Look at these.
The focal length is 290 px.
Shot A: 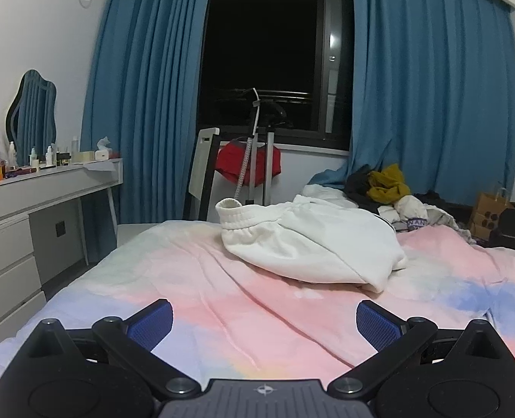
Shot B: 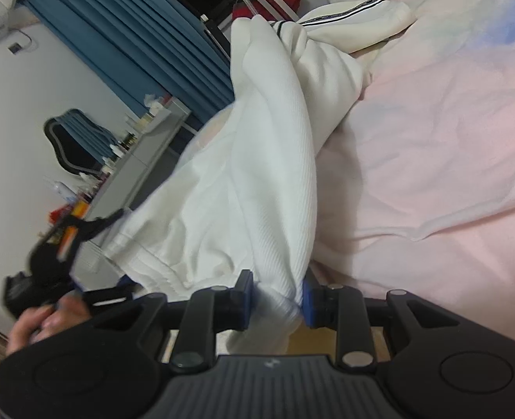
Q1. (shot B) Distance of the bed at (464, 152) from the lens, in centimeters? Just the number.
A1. 16

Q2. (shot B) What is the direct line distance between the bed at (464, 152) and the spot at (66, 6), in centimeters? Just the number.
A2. 249

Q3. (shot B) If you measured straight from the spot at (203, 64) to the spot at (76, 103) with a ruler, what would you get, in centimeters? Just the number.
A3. 93

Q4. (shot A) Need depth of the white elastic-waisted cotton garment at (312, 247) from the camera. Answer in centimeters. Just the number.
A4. 52

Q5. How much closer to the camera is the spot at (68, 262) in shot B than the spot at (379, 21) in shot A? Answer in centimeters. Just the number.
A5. 119

